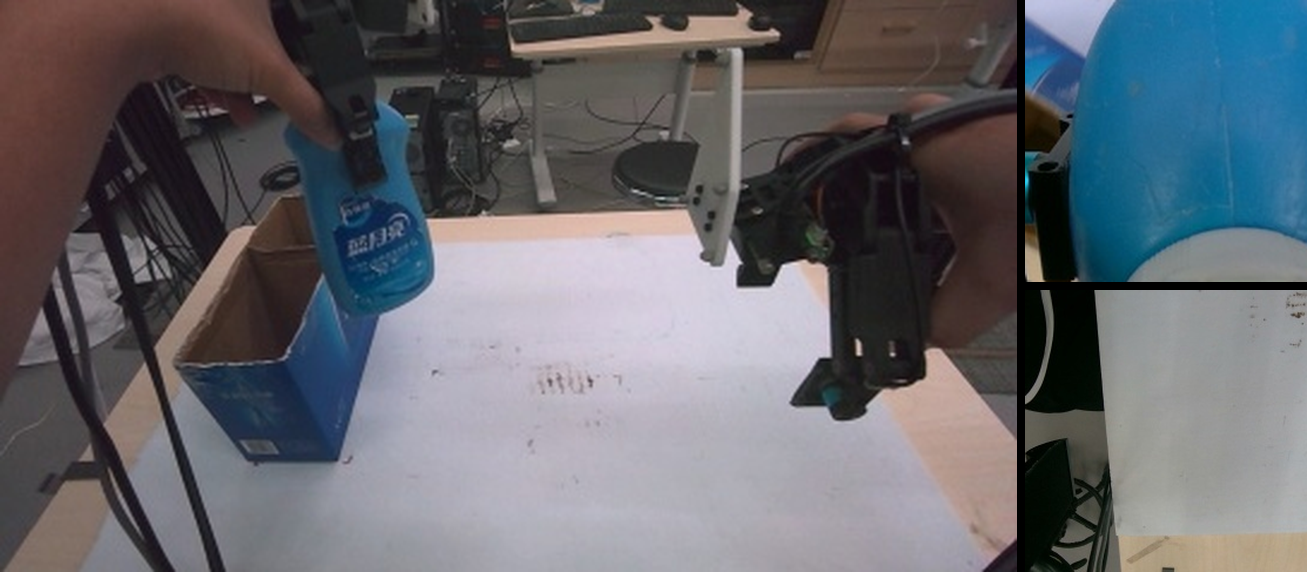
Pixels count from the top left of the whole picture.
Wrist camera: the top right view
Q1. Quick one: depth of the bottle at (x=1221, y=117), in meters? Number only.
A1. 0.071

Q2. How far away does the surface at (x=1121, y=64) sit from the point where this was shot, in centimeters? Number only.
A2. 7.8

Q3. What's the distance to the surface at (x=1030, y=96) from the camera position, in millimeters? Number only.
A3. 238

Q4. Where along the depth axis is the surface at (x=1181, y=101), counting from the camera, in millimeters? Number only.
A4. 72

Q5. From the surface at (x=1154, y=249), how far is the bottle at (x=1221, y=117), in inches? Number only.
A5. 1.0

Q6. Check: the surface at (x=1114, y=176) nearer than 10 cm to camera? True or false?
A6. True.

